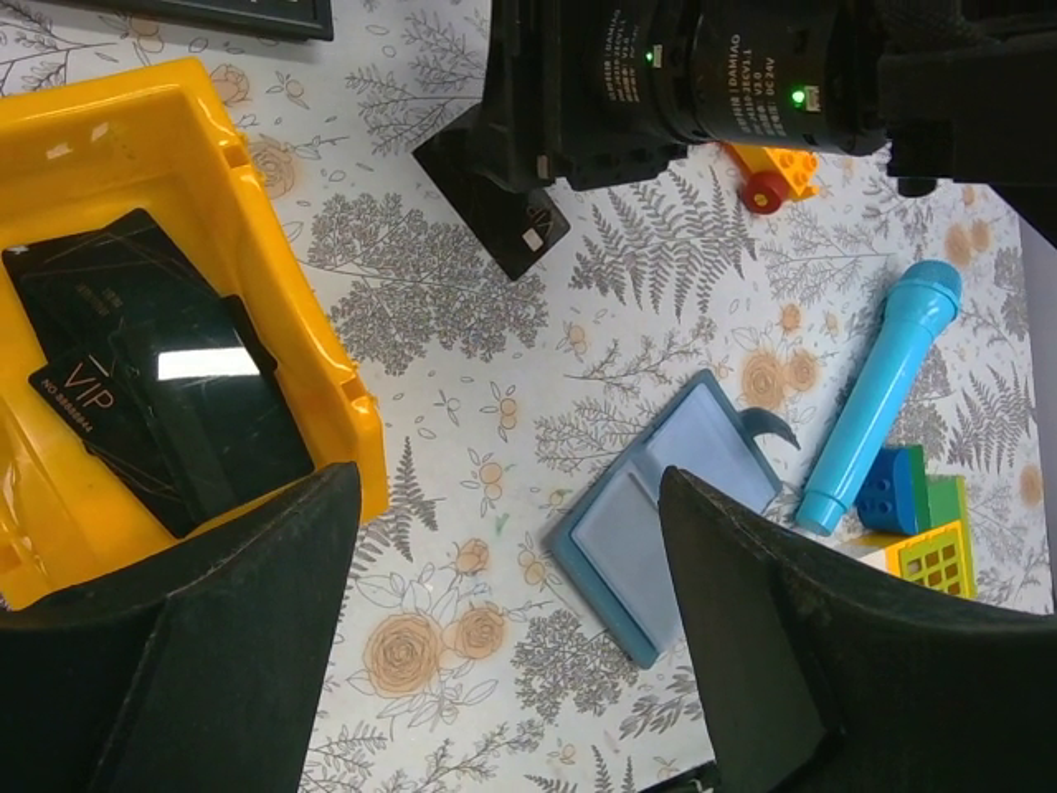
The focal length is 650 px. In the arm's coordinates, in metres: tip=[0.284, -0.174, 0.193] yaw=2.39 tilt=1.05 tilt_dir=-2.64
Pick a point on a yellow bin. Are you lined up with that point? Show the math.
Yellow bin: pixel (96, 149)
Spot straight below the gripper: (328, 470)
Offset right in the picture ≈ -0.097 m
Offset up in the picture ≈ 0.112 m
Picture right, in the arm's axes = (cos(yaw), sin(yaw)) = (cos(2.39), sin(2.39)) = (-0.731, 0.683)
Picture up, in the arm's axes = (-sin(yaw), cos(yaw)) = (-0.683, -0.731)
Move = offset right · picture right + offset up · picture up = -0.097 · (-0.731, 0.683) + 0.112 · (-0.683, -0.731) = (-0.006, -0.148) m
New position = tip + move = (0.284, -0.174) + (-0.006, -0.148) = (0.278, -0.322) m
Distance to move = √((-0.006)² + (-0.148)²) = 0.148 m
Lined up (within 0.02 m)? 0.148 ≥ 0.02, so no
